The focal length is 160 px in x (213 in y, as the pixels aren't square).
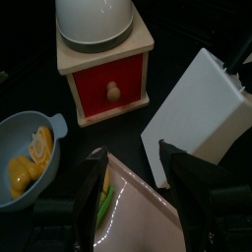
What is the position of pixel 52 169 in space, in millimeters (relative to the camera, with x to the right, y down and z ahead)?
(-106, 46, 222)

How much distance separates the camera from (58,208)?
7.1 centimetres

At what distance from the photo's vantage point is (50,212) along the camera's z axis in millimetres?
70

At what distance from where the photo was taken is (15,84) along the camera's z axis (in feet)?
1.196

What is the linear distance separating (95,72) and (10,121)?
154 mm

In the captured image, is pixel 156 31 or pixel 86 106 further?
pixel 156 31

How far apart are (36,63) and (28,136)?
7.50 inches

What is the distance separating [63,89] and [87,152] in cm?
14.3

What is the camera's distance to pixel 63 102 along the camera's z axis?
33.5 centimetres

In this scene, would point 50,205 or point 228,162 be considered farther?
point 228,162

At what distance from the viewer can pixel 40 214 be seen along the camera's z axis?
2.76 inches

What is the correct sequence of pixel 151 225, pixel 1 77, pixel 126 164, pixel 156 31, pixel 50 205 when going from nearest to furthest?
pixel 50 205 < pixel 151 225 < pixel 126 164 < pixel 1 77 < pixel 156 31

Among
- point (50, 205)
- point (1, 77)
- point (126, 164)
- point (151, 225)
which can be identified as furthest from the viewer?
point (1, 77)

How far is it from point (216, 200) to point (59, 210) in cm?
7.2

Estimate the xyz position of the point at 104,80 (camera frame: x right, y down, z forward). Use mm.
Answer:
(-36, -59, 257)

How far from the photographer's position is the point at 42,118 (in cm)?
25.0

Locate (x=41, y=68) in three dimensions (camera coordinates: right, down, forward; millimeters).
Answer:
(-216, -112, 391)

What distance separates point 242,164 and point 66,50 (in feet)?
1.044

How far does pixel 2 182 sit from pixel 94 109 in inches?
6.72

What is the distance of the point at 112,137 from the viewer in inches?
11.43

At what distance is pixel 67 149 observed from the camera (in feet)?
0.926

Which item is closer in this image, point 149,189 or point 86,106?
point 149,189

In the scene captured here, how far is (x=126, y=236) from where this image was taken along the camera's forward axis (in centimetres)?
21.4
